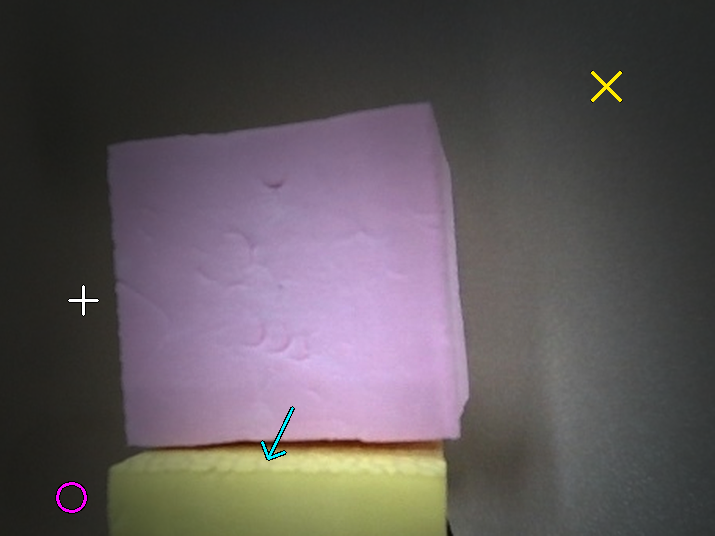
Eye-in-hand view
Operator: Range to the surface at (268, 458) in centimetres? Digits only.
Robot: 10.1
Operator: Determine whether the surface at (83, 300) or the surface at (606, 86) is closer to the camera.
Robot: surface at (606, 86)
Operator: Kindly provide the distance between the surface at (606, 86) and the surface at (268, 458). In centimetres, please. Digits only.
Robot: 12.6
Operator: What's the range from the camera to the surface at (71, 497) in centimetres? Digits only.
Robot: 17.8
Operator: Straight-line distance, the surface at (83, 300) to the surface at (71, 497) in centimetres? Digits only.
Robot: 6.0
